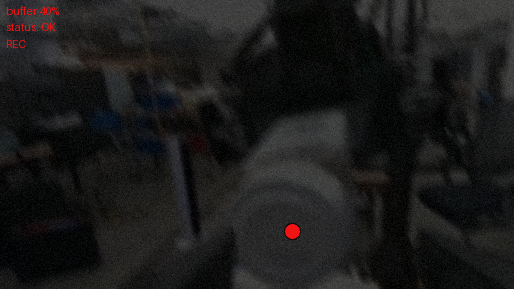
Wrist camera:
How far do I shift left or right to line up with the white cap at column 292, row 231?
Left: 1.2 cm
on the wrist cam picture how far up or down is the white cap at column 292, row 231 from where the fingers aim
Up: 0.5 cm
